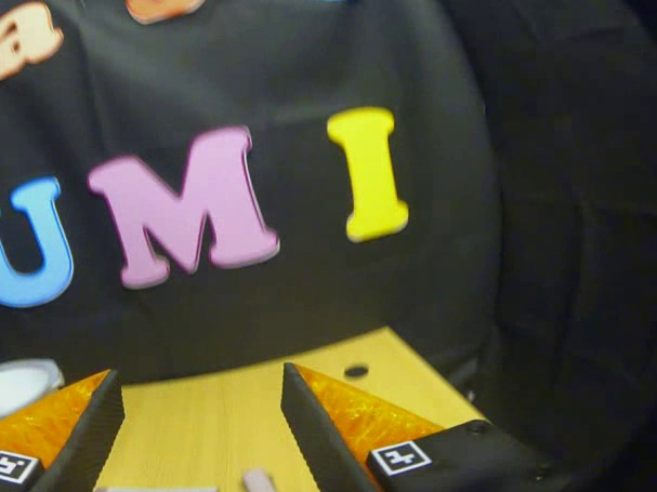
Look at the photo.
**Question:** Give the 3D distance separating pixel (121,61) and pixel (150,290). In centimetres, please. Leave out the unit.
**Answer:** 38.7

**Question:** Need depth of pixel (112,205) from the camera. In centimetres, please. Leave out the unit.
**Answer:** 38.9

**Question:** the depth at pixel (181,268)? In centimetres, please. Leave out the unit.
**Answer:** 44.2

